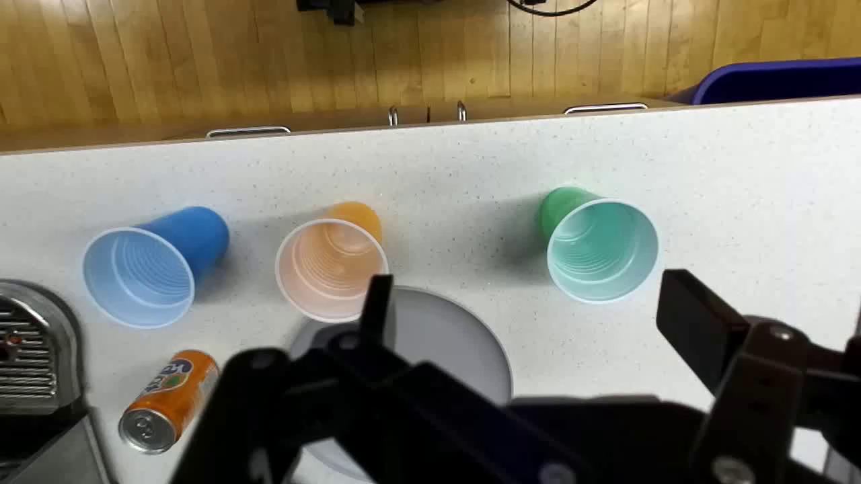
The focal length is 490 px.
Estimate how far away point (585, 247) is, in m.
0.50
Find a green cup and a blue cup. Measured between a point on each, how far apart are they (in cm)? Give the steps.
Green cup: pixel (599, 232), depth ≈ 49.2 cm
Blue cup: pixel (151, 259), depth ≈ 47.0 cm
Difference in the image plane ≈ 43.7 cm
Depth difference = 49.2 - 47.0 = 2.2 cm
Total distance = √(difference in the image plane² + depth difference²) = √(43.7² + 2.2²) = 43.8 cm
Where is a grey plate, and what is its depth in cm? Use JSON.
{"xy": [444, 337], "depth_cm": 55.0}
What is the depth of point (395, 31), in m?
1.25
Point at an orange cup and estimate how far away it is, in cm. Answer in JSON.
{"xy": [330, 257], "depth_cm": 49.5}
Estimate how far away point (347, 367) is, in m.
0.10
